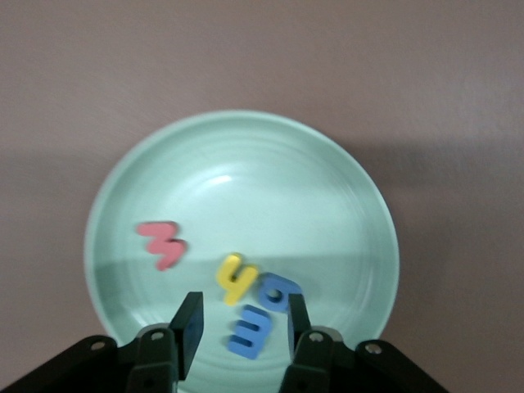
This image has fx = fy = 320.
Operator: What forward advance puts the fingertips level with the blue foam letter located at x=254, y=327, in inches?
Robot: 2.5 inches
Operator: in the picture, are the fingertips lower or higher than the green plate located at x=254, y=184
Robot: lower
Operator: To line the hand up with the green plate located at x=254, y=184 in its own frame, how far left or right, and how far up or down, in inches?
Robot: right by 0.1 inches, up by 2.7 inches
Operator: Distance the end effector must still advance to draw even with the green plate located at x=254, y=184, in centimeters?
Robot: 5.6 centimeters
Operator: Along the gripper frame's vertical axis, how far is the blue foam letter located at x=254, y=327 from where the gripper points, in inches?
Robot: down by 1.5 inches
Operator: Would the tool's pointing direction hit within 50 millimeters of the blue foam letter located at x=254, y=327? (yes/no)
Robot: yes
